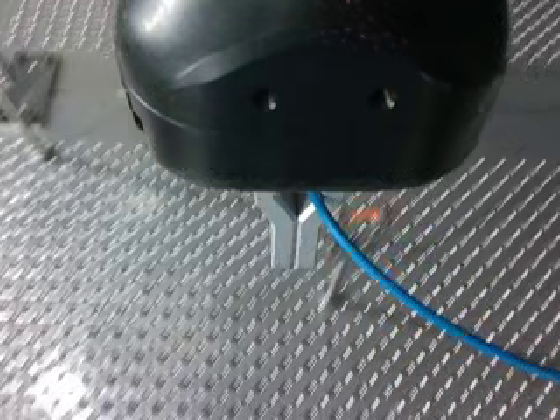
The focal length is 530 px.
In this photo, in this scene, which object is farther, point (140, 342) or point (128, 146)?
point (128, 146)

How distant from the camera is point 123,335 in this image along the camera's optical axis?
0.440 m

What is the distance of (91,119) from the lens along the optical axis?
54.3cm

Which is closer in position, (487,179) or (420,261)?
(420,261)

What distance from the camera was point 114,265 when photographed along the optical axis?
0.468 m

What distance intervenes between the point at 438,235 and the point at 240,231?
0.594ft

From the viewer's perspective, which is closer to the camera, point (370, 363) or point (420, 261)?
point (370, 363)

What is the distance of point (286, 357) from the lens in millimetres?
438

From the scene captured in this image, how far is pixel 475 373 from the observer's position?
440 millimetres

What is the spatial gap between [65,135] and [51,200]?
0.075m

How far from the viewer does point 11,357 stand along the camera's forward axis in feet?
1.402

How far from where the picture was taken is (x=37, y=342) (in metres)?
0.434

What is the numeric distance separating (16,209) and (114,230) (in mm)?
97

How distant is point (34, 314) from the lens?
1.458 feet

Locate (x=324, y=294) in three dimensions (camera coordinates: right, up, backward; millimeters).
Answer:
(39, -74, -463)

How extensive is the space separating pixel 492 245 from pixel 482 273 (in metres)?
0.031

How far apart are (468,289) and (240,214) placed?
212mm

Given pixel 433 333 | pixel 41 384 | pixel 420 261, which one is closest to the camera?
pixel 41 384

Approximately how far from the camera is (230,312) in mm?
453

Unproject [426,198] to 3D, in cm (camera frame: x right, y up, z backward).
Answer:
(13.8, 1.1, -51.5)

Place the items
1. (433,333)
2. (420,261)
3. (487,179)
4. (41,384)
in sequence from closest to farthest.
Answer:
(41,384)
(433,333)
(420,261)
(487,179)

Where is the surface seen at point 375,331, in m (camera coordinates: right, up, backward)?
(0.080, -0.103, -0.452)

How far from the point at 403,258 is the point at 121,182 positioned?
0.274 m
